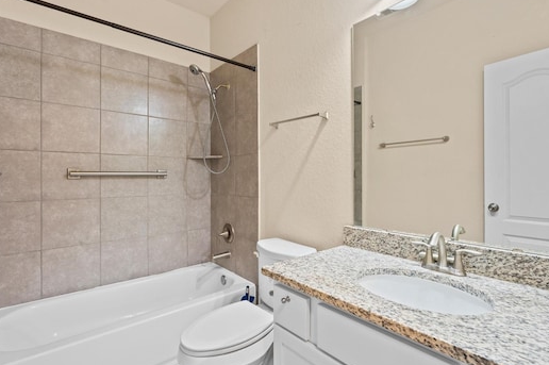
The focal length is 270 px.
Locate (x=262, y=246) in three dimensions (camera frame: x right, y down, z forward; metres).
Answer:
(-0.07, 0.38, 1.65)

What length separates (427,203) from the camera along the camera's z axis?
113cm

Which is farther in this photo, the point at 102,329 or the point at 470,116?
the point at 102,329

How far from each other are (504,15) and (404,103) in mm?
420

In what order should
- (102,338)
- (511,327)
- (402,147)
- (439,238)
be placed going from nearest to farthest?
(511,327) < (439,238) < (402,147) < (102,338)

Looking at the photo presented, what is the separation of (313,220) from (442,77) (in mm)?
943

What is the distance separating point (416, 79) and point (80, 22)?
2.25 m

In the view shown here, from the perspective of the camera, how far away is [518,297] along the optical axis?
29.4 inches

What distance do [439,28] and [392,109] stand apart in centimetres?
35

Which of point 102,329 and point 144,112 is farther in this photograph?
point 144,112

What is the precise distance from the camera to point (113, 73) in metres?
2.10

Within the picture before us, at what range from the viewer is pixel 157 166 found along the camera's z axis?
2301 mm

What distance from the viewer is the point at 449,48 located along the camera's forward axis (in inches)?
41.4

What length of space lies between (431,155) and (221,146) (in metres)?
1.72

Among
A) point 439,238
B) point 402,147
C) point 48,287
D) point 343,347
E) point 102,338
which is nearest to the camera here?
point 343,347

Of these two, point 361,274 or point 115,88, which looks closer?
point 361,274

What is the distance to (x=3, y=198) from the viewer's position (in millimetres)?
1725

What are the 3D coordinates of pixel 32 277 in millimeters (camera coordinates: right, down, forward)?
(-1552, 607, 1814)

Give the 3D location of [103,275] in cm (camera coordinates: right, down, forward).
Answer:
(-126, 68, 207)

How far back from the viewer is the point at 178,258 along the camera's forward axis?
2.42 metres

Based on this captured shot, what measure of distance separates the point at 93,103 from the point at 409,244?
2.23 metres

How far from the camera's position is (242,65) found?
1.98m

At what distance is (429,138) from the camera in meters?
1.12
